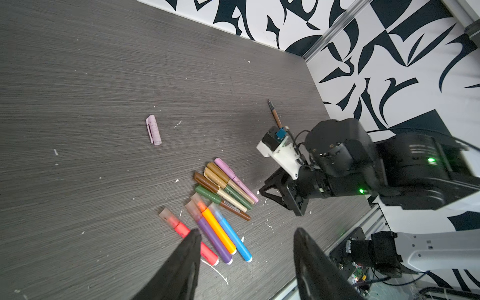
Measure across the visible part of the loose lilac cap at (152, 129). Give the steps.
Real size ≈ 5.9 cm
Edge pixels: (149, 115), (157, 145)
Size in pixels = √((157 − 149)² + (145 − 115)²) = 31 px
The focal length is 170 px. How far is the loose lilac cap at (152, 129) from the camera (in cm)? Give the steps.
Depth = focal length × real size / size in pixels = 170 × 5.9 / 31 = 32.4 cm
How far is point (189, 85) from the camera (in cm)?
42.6
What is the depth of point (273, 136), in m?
0.31
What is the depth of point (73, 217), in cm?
23.9
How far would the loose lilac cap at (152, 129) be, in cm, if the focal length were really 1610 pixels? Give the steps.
Depth = focal length × real size / size in pixels = 1610 × 5.9 / 31 = 306.4 cm
